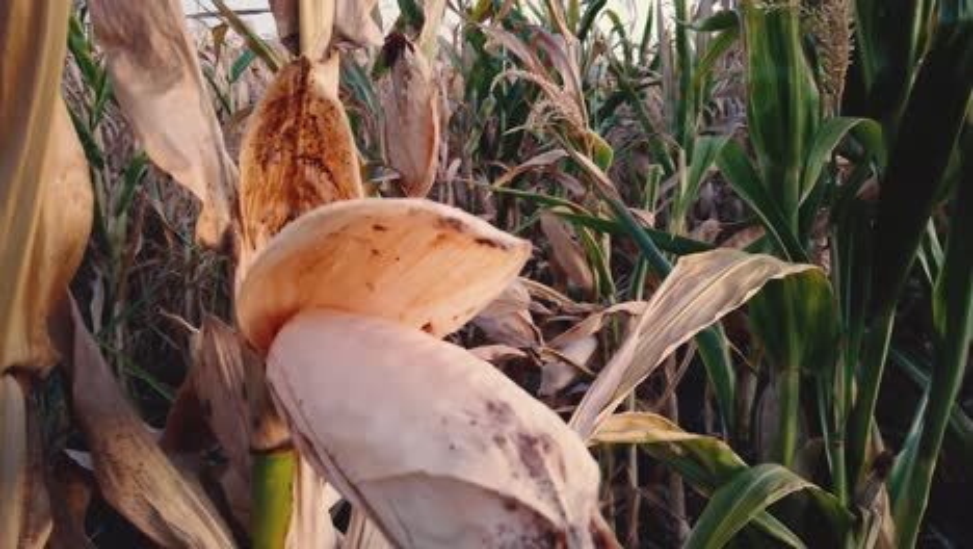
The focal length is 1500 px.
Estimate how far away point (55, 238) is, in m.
0.880
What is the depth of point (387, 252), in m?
0.768
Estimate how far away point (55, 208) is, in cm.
88.1
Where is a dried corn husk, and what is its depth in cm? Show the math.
Pixel: (379, 267)
Edge pixels: (242, 283), (529, 250)
Apparent size = sqrt((529 - 242)^2 + (283 - 250)^2) = 289 px
Real size: about 15.0 cm
Distance from the camera = focal length * real size / apparent size = 1500 * 15.0 / 289 = 77.9 cm
